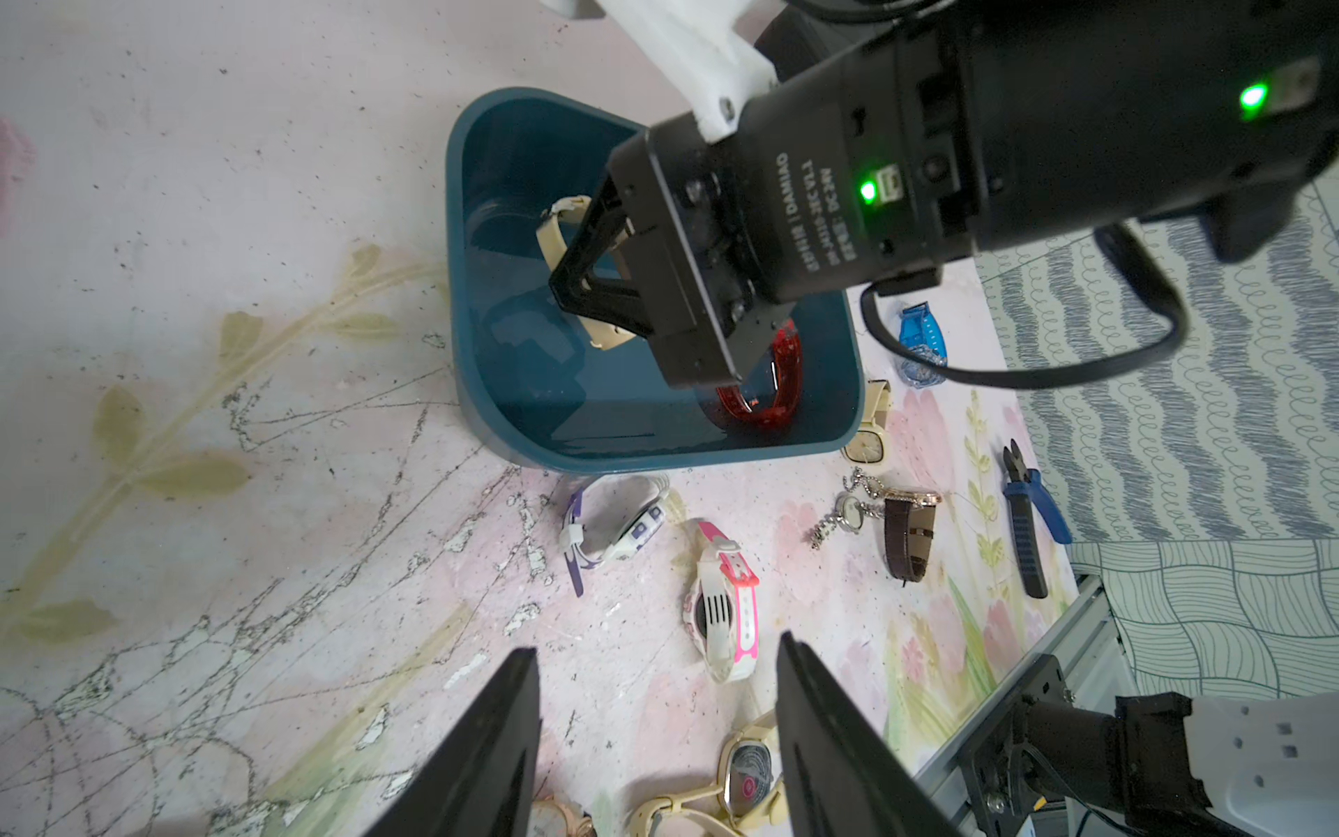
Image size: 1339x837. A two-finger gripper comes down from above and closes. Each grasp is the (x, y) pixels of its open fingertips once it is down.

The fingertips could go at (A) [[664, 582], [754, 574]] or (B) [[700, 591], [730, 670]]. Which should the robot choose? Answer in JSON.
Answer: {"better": "A", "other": "finger_hits_object"}

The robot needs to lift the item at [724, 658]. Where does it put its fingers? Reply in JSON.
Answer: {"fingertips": [[711, 517], [726, 689]]}

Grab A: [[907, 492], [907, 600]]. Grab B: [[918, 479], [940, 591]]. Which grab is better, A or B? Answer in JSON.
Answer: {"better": "A", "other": "slips"}

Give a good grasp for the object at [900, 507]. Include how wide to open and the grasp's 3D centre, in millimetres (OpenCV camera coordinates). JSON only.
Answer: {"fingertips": [[891, 476], [909, 596]], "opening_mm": 87, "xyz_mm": [193, 96, 377]}

